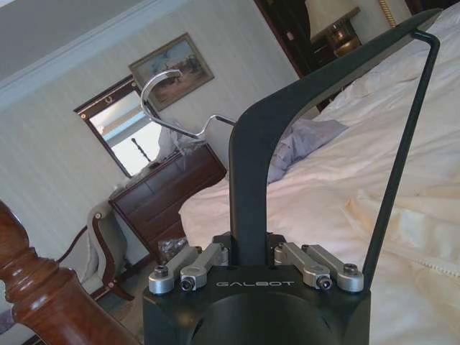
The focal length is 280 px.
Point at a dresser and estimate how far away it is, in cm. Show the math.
Pixel: (168, 191)
Edge pixels: (134, 232), (220, 163)
Apparent span = √((220 - 134)² + (232 - 163)²) = 110 px
Physical span ≈ 113.2 cm
Distance = focal length · physical span / apparent span = 280 · 113.2 / 110 = 288.1 cm
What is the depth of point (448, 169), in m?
0.46
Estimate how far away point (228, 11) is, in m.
3.44
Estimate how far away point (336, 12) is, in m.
2.21
